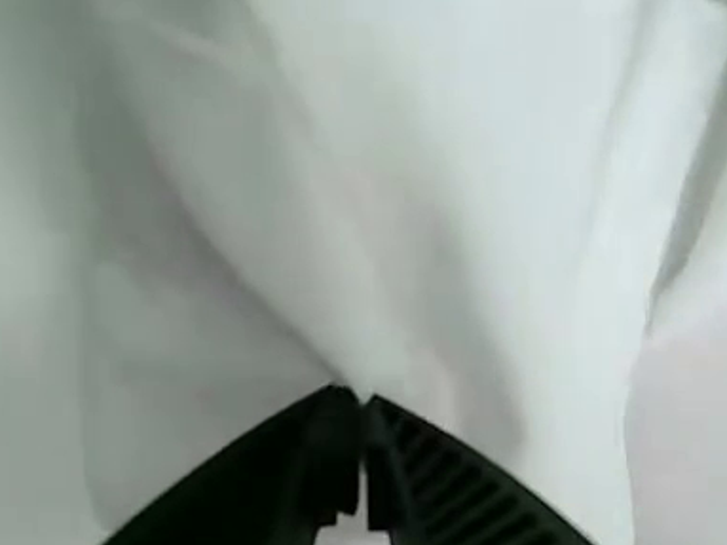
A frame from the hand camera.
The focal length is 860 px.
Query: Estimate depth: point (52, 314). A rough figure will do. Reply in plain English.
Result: Relative to the camera, point (52, 314) sits at a depth of 198 millimeters.
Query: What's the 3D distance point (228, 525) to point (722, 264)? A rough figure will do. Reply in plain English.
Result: The estimated distance from point (722, 264) to point (228, 525) is 108 millimeters.
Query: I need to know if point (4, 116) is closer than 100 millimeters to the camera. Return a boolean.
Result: False
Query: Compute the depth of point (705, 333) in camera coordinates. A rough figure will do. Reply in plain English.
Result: Measured from the camera, point (705, 333) is 167 millimeters away.
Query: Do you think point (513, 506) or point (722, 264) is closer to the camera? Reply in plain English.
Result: Comparing point (513, 506) and point (722, 264), the smaller distance from the camera belongs to point (513, 506).
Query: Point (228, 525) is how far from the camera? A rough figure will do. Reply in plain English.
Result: The depth of point (228, 525) is 101 millimeters.
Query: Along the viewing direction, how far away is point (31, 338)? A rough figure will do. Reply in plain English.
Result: The z-distance from the camera to point (31, 338) is 200 millimeters.
